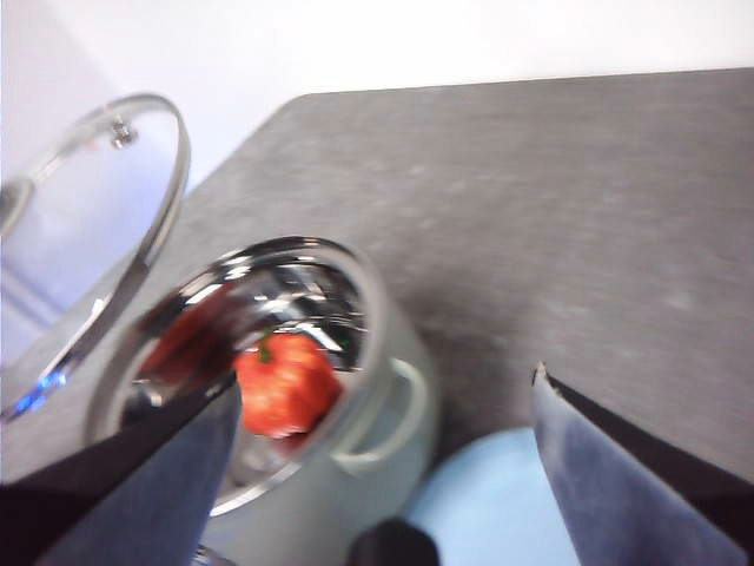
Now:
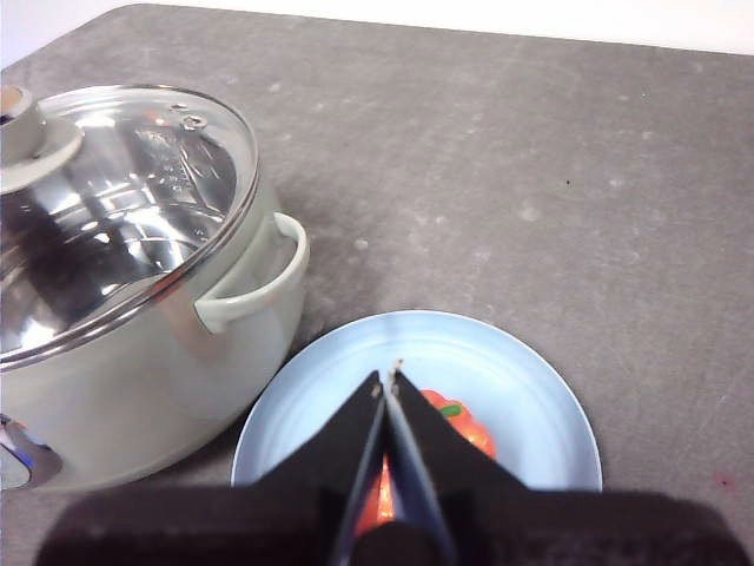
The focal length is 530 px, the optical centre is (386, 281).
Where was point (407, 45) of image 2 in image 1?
[543, 103]
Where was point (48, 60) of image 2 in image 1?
[236, 163]
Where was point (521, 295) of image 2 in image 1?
[670, 402]
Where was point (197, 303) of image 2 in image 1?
[340, 459]
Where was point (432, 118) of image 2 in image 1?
[571, 188]
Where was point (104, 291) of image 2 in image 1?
hidden
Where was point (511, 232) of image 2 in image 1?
[659, 324]
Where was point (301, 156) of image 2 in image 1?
[441, 244]
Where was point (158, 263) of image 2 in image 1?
hidden
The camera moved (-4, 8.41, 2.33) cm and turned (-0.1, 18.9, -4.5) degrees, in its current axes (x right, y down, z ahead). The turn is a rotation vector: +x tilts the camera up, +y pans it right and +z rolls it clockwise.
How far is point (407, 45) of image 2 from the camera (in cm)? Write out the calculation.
Match in image 1: (543, 103)
Lens distortion: small
Without the rotation = (543, 103) rotated by (0.1, -18.9, 4.5) degrees = (377, 115)
Disparity in y = 115 - 45 = 70 px
Pixels from centre = 115 - 281 = -166 px
Depth = (focal length * move down - pixels from centre * move ahead) / disparity = (530 * 8.41 - (-166) * 2.33) / 70 = (4457.3 - (-386.78)) / 70 = 4844.08 / 70 = 69.2 cm
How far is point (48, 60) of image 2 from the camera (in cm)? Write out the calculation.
Match in image 1: (236, 163)
Lens distortion: small
Without the rotation = (236, 163) rotated by (0.1, -18.9, 4.5) degrees = (32, 121)
Disparity in y = 121 - 60 = 61 px
Pixels from centre = 121 - 281 = -160 px
Depth = (focal length * move down - pixels from centre * move ahead) / disparity = (530 * 8.41 - (-160) * 2.33) / 61 = (4457.3 - (-372.8)) / 61 = 4830.1 / 61 = 79.2 cm
